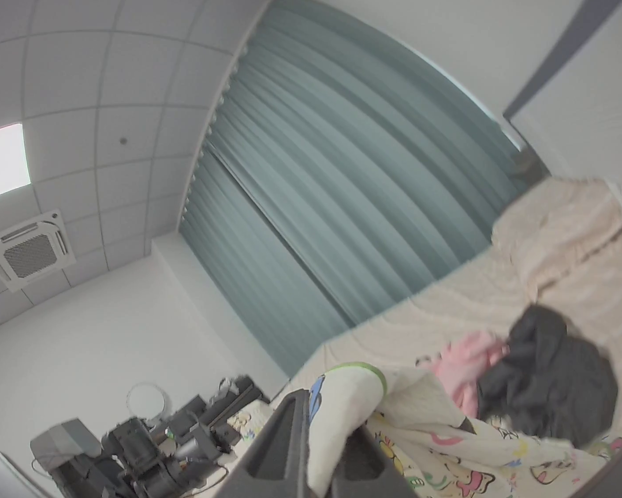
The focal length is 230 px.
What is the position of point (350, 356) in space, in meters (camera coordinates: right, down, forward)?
(0.225, 0.594, 1.180)

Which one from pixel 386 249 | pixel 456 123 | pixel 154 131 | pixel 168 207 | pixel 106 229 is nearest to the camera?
pixel 456 123

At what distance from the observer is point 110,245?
2401 mm

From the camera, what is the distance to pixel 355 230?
1.697 meters

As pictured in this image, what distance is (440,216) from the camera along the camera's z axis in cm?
134.6

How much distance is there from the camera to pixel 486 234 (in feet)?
3.980

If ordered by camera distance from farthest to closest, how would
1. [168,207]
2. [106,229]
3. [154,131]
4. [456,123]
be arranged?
[168,207], [106,229], [154,131], [456,123]

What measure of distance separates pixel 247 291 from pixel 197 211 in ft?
4.210

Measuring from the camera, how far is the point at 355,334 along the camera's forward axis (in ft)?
4.906

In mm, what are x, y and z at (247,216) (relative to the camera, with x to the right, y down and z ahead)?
(-646, -341, 2303)

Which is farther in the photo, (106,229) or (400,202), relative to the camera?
(106,229)

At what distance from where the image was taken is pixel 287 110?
5.634 feet

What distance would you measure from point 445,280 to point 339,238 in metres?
0.885

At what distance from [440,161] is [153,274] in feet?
12.332

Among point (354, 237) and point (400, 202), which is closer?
point (400, 202)

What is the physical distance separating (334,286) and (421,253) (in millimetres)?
793

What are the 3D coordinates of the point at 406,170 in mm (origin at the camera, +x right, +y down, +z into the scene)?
(613, -516, 1387)

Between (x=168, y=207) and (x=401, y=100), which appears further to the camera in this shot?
(x=168, y=207)

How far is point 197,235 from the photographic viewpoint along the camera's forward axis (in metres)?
3.025

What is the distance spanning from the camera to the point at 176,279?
2.888 m

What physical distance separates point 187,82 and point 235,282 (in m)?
2.268

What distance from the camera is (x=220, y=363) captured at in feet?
9.123

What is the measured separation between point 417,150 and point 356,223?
660 millimetres
